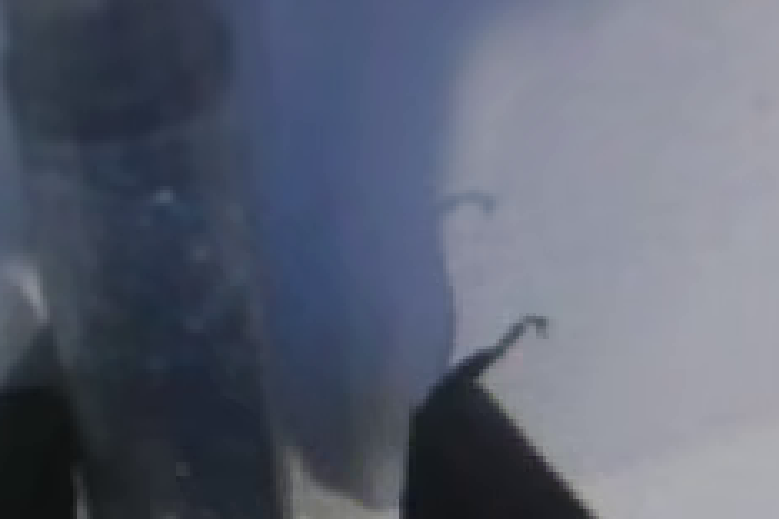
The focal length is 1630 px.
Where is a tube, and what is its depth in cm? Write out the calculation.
Pixel: (164, 430)
Endpoints: (35, 248), (246, 214)
Size in pixels = sqrt((246 - 35)^2 + (248 - 214)^2) = 214 px
Physical size: about 1.3 cm
Depth = focal length * physical size / size in pixels = 1630 * 1.3 / 214 = 9.9 cm
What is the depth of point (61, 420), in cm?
11.1
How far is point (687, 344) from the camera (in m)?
0.12
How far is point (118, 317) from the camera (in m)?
0.10
